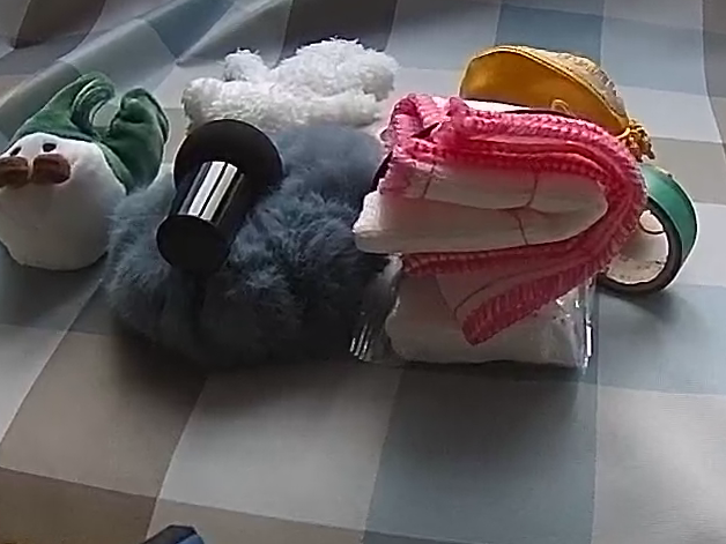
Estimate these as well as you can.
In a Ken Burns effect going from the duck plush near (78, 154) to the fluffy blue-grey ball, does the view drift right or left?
Right
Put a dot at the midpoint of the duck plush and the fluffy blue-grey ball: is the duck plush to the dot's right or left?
Left
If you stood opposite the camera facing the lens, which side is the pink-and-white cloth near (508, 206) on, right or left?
Left
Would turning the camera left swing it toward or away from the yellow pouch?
Away from
